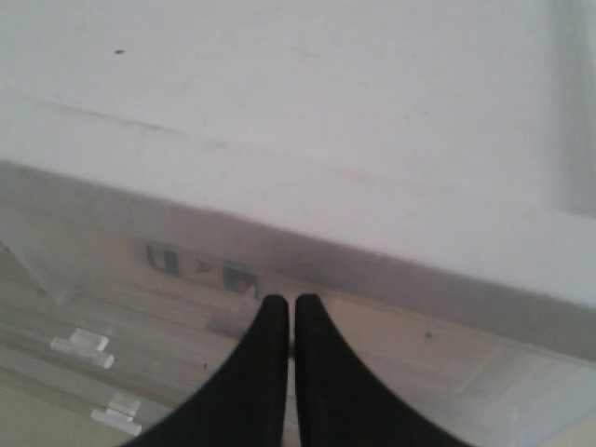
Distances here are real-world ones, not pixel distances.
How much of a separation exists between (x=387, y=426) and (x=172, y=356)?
264 millimetres

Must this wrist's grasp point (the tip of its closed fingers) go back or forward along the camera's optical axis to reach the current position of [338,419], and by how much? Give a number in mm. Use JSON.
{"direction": "back", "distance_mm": 55}

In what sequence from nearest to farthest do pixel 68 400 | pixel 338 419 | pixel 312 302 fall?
pixel 338 419
pixel 312 302
pixel 68 400

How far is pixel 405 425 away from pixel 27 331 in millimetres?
325

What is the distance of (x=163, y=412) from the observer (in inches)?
11.12

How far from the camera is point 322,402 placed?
70mm

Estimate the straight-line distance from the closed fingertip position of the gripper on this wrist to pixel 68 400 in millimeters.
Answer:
237

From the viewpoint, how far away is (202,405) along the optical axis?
6.9 centimetres

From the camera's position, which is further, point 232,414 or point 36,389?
point 36,389

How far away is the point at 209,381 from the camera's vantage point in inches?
3.04

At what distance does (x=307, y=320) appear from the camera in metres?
0.099

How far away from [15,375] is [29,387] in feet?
0.047

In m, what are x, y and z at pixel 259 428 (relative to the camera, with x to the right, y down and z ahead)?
(-0.005, 0.031, 0.063)

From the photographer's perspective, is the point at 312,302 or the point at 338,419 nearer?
the point at 338,419

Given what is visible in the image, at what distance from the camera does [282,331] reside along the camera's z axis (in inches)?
3.79

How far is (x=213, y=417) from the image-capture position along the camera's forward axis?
0.065 m

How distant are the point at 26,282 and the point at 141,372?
0.381 feet

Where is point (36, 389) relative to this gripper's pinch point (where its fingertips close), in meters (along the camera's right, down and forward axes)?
(-0.164, 0.086, 0.173)

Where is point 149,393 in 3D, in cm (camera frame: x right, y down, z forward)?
(-9.2, 11.9, 28.9)

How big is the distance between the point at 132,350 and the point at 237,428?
270 mm

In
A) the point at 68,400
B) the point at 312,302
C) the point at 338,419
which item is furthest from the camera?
the point at 68,400

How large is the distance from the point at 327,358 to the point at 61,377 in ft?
0.903

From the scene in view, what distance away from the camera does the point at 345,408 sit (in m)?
0.069

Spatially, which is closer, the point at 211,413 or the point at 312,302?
the point at 211,413

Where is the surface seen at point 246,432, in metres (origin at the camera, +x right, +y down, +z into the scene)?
(-0.007, 0.030, 0.061)

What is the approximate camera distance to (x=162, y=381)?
0.293 meters
